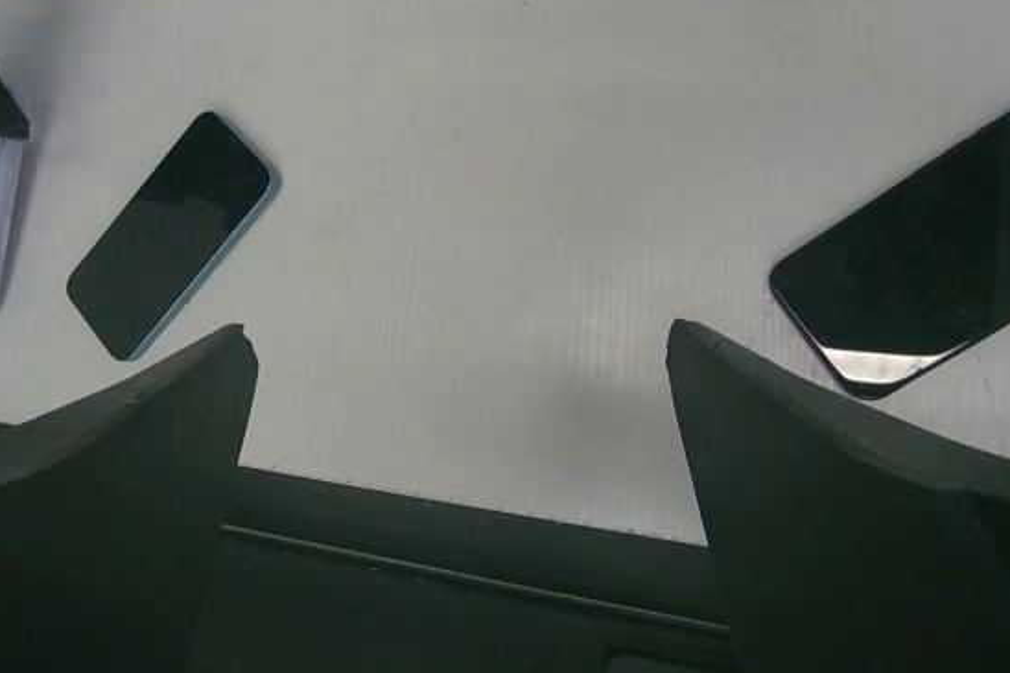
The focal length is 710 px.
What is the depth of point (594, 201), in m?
0.358
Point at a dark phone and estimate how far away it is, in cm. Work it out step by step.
Position in the image: (946, 259)
Edges: (905, 179), (1002, 327)
Apparent size = √((1002 − 905)² + (327 − 179)²) = 177 px
Physical size ≈ 7.2 cm
Depth = focal length × physical size ÷ apparent size = 710 × 7.2 ÷ 177 = 28.9 cm
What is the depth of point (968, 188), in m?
0.302
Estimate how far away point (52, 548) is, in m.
0.076
